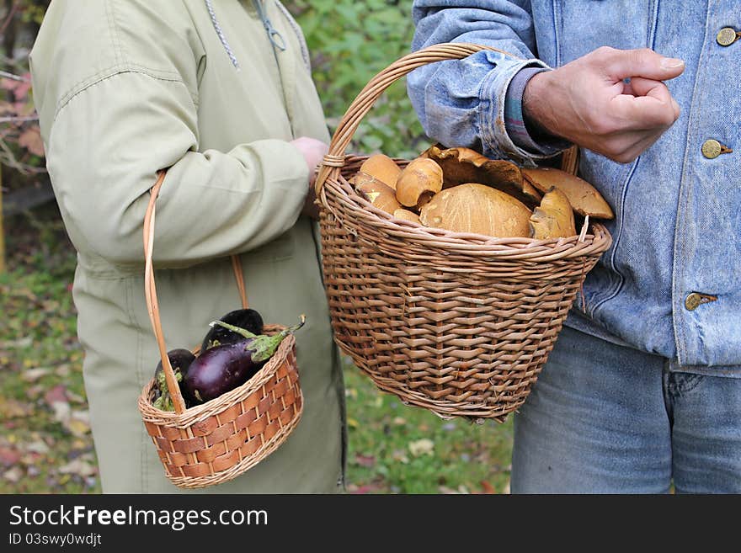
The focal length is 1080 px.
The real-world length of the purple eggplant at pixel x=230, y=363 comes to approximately 0.17 meters.
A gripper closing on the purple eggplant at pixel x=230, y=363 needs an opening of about 0.08 meters.
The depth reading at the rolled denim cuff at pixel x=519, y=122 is 1.29 meters.
